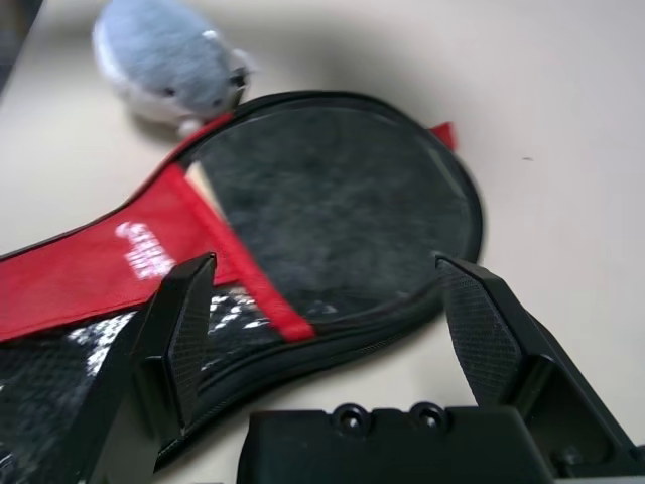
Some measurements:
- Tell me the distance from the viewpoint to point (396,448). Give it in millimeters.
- 58mm
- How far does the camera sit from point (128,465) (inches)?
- 3in
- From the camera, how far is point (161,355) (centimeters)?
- 8cm
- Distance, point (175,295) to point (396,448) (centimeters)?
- 6cm
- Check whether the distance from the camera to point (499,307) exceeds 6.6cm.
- yes
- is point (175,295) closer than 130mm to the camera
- yes
